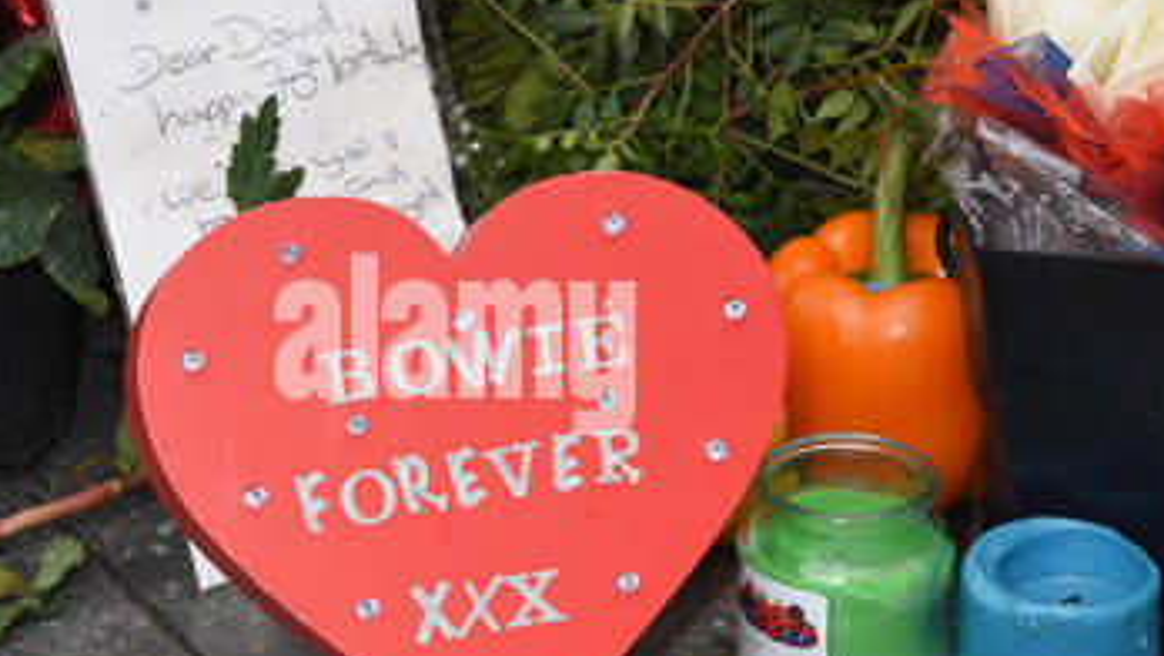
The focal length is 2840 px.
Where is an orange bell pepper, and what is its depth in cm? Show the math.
Pixel: (881, 336)
Edge pixels: (841, 215), (941, 507)
Size in the image = √((941 − 841)² + (507 − 215)²) = 309 px
Actual size ≈ 10.3 cm
Distance from the camera = focal length × actual size ÷ size in the image = 2840 × 10.3 ÷ 309 = 94.7 cm
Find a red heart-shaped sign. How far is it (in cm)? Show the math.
Pixel: (463, 436)
Edge pixels: (148, 456), (777, 410)
Size in the image = √((777 − 148)² + (456 − 410)²) = 631 px
Actual size ≈ 18.7 cm
Distance from the camera = focal length × actual size ÷ size in the image = 2840 × 18.7 ÷ 631 = 84.2 cm
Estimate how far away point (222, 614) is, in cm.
94.5
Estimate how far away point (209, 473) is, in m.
0.833
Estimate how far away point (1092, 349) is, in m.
0.850
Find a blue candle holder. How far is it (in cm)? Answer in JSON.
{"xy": [1058, 630], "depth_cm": 82.9}
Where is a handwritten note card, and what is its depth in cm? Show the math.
Pixel: (235, 61)
Edge pixels: (88, 142), (416, 21)
Size in the image = √((416 − 88)² + (142 − 21)²) = 350 px
Actual size ≈ 12.0 cm
Distance from the camera = focal length × actual size ÷ size in the image = 2840 × 12.0 ÷ 350 = 97.4 cm
